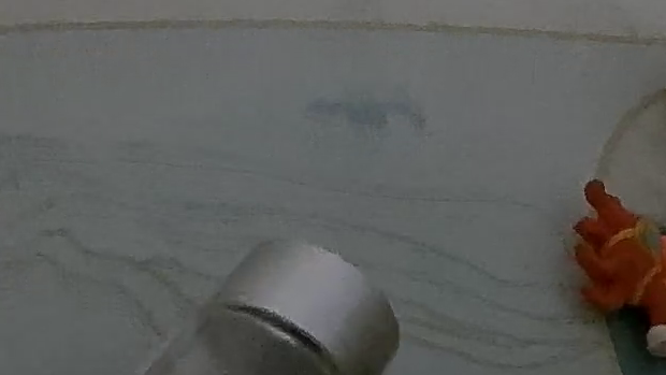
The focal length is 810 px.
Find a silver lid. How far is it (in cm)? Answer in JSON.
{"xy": [289, 280], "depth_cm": 14.8}
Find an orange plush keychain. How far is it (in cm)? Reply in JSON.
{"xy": [635, 267], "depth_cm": 19.5}
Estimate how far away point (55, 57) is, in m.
0.236
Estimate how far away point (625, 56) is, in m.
0.277
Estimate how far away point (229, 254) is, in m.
0.199
